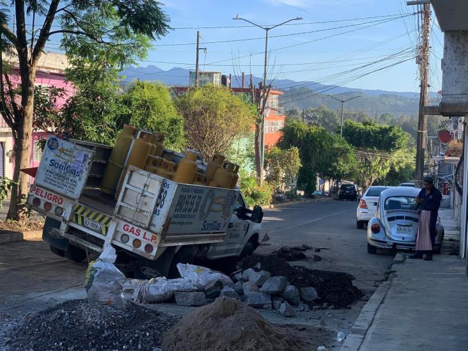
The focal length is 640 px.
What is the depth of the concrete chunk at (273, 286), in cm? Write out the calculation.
Opposite edges: (262, 285), (286, 285)
True size ≈ 34.9 cm
Apparent size = 286 − 262 = 24 px
Depth = focal length × true size / apparent size = 640 × 34.9 / 24 = 930.7 cm
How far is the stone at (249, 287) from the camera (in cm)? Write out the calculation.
Opposite edges: (243, 291), (257, 287)
True size ≈ 22.1 cm
Apparent size = √((257 − 243)² + (291 − 287)²) = 15 px
Depth = focal length × true size / apparent size = 640 × 22.1 / 15 = 942.9 cm
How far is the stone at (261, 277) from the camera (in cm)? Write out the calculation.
Opposite edges: (253, 284), (266, 271)
True size ≈ 27.0 cm
Apparent size = √((266 − 253)² + (284 − 271)²) = 18 px
Depth = focal length × true size / apparent size = 640 × 27.0 / 18 = 960.0 cm
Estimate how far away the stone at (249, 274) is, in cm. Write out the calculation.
Opposite edges: (241, 275), (257, 275)
True size ≈ 24.4 cm
Apparent size = 257 − 241 = 16 px
Depth = focal length × true size / apparent size = 640 × 24.4 / 16 = 976.0 cm
